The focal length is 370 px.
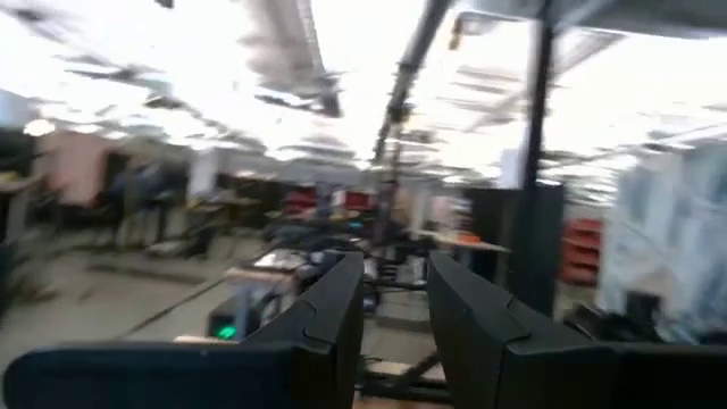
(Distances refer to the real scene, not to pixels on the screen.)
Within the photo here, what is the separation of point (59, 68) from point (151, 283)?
295.6 cm

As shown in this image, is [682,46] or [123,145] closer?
[682,46]

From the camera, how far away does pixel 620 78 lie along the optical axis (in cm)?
318.8

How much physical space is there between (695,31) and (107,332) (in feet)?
15.726

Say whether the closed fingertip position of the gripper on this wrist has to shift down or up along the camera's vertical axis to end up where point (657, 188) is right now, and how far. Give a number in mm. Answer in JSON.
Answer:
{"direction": "up", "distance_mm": 135}

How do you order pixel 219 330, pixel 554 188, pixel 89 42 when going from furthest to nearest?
pixel 89 42
pixel 554 188
pixel 219 330

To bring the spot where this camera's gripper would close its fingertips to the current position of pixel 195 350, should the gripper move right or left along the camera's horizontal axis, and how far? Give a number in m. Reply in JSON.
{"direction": "left", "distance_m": 0.026}

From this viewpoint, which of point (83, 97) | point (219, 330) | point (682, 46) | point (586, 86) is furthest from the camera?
point (83, 97)

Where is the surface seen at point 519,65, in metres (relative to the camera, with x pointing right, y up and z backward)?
(1.419, 1.312, -3.371)

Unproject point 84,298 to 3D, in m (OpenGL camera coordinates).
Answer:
(-2.815, -0.908, -3.639)

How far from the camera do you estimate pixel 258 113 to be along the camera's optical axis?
5043mm

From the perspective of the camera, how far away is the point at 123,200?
201.27 inches

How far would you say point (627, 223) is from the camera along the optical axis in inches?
94.11

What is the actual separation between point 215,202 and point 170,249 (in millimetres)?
925

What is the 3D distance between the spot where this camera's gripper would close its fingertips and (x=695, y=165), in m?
2.547

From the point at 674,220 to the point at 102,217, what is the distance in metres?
6.174

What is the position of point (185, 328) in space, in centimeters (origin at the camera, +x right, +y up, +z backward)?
(-160.3, -107.9, -324.8)

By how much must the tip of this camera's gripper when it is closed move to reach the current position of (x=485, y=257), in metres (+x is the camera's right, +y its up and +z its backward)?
(1.455, -0.590, -4.385)

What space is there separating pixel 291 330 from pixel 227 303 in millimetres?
2608

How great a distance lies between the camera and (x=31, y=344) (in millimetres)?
2612

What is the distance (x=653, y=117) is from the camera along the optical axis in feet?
11.847

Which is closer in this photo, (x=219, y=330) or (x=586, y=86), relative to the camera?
(x=219, y=330)

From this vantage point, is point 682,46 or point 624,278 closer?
point 624,278

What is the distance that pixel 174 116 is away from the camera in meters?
5.192

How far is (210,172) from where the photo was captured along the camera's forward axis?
17.506 feet

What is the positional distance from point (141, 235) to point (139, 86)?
2.047m

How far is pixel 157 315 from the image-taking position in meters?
3.428
